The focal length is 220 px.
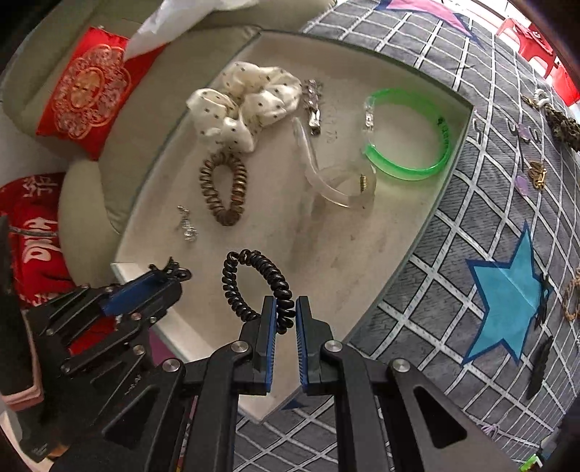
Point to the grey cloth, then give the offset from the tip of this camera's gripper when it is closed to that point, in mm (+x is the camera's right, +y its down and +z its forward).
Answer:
(453, 291), offset (126, -4, 1)

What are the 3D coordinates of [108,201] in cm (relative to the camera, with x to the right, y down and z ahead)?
(-40.2, -10.6, 38.7)

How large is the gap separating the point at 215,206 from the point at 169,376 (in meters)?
0.136

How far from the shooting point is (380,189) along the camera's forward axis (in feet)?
0.475

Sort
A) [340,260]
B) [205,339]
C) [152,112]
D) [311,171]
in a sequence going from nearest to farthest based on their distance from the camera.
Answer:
[311,171] → [340,260] → [205,339] → [152,112]

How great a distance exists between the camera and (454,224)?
13.0cm

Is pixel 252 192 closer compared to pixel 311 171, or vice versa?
pixel 311 171

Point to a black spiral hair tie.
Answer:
[259, 283]

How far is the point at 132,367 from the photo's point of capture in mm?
77

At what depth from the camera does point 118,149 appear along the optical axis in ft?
1.285

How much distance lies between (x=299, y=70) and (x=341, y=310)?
0.697ft

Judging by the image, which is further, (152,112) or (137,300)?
(152,112)

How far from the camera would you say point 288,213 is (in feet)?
0.533

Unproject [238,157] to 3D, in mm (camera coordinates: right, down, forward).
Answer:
(-37, -75, 171)

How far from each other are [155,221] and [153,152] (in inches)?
9.69

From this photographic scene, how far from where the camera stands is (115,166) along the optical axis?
39.0 cm

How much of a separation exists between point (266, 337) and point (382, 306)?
100mm

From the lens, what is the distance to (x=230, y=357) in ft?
0.228

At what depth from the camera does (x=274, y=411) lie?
5.18 inches
